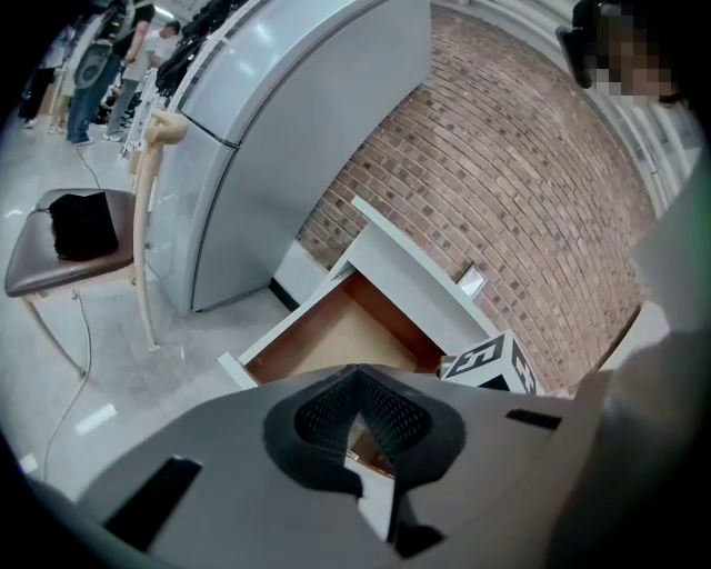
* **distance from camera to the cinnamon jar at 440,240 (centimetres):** not visible
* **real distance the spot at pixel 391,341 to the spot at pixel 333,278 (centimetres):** 23.2
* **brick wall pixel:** 500,190
